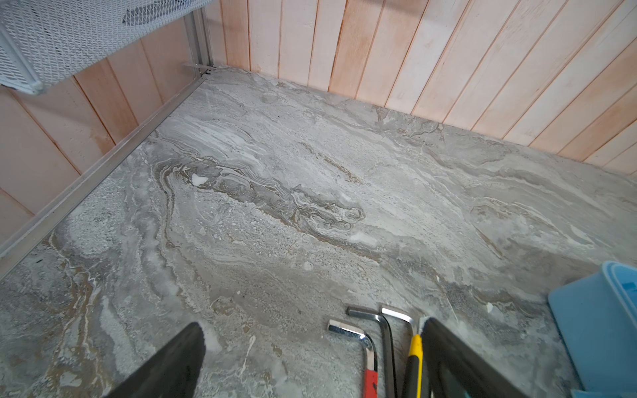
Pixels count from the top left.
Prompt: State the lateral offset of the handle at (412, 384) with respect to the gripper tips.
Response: 8.7 cm right.

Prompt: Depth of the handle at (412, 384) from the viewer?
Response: Approximately 19.1 cm.

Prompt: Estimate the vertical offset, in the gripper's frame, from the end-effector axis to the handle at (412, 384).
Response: 12.7 cm down.

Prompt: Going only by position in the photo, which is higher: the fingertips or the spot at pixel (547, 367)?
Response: The fingertips.

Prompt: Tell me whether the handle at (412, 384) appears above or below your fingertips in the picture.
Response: Below.

